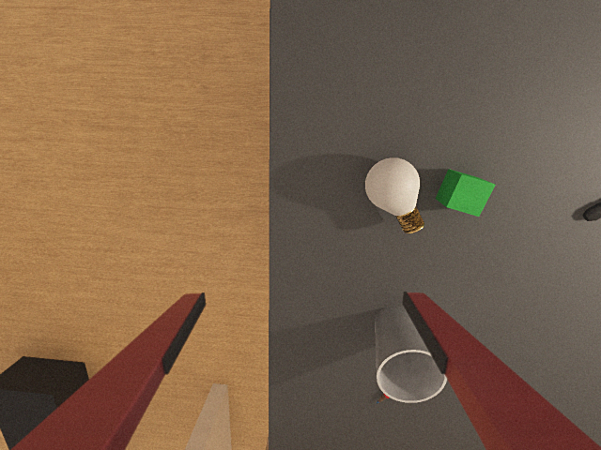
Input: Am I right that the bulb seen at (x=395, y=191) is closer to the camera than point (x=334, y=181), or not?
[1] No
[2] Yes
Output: 2
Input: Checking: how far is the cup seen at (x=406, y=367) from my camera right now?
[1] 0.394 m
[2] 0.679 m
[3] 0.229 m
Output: 1
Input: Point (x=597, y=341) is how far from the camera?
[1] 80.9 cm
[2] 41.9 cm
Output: 2
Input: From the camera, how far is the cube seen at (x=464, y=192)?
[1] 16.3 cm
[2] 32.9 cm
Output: 2
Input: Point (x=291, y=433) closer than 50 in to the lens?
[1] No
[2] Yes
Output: 2
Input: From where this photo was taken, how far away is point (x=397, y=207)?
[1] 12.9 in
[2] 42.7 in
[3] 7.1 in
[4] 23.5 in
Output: 1
